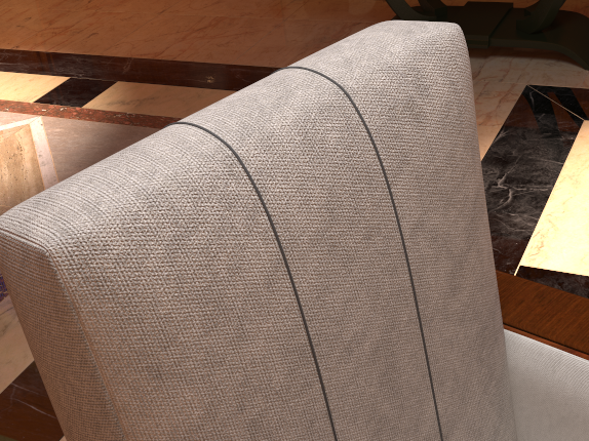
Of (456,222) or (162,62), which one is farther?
(162,62)

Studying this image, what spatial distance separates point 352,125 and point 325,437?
0.99ft

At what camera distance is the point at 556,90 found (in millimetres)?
3010

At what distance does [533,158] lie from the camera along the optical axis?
2.65m

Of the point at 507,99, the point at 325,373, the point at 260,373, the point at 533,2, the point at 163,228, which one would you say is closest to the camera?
the point at 163,228

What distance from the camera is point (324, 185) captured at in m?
0.84

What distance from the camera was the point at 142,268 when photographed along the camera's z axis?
72 centimetres

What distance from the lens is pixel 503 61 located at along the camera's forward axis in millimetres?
3267

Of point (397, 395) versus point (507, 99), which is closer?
point (397, 395)

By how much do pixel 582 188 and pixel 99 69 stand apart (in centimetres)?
206

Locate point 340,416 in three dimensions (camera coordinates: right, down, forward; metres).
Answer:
(0.04, 0.19, 0.89)

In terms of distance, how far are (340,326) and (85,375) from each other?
0.83ft

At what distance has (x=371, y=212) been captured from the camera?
881 millimetres

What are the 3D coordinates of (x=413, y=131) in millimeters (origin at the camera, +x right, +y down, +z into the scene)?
(118, -89, 915)

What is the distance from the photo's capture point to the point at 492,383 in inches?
43.0

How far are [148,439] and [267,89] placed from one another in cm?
34

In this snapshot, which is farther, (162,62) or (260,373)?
(162,62)

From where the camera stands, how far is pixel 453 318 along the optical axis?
1001 mm

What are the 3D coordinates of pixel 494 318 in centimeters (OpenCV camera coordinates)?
(23, 12, 108)

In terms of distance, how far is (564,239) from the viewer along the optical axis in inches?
90.1

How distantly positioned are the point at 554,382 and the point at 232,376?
1.57 ft

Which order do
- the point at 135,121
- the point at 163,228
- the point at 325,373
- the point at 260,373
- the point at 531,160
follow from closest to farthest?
the point at 163,228 → the point at 260,373 → the point at 325,373 → the point at 531,160 → the point at 135,121

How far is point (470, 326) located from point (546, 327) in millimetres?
141
